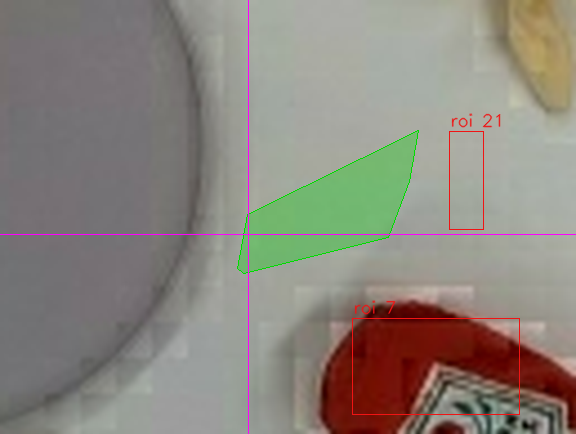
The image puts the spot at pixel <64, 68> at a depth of 0.539 m.
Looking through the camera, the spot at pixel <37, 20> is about 0.538 m away.
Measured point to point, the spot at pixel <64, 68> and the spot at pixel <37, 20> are 0.021 m apart.
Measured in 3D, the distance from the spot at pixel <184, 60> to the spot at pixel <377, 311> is 0.125 m.
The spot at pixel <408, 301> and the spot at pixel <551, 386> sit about 0.066 m from each other.
